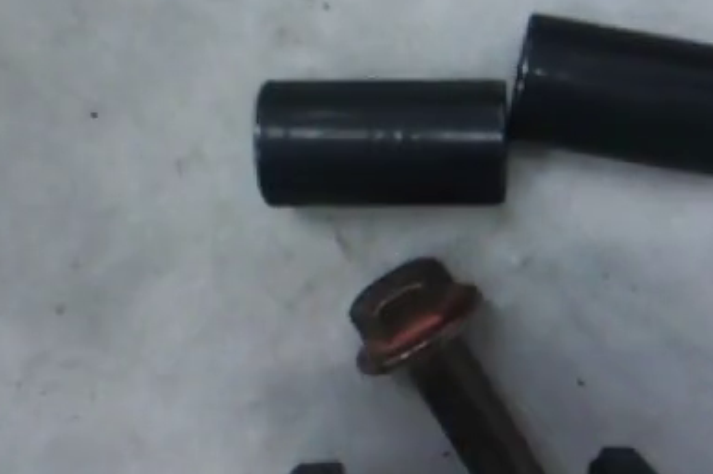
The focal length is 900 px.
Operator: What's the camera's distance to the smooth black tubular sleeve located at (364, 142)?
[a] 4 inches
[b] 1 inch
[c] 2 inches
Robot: [a]
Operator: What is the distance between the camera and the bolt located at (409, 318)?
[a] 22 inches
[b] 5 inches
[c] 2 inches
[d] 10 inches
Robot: [b]
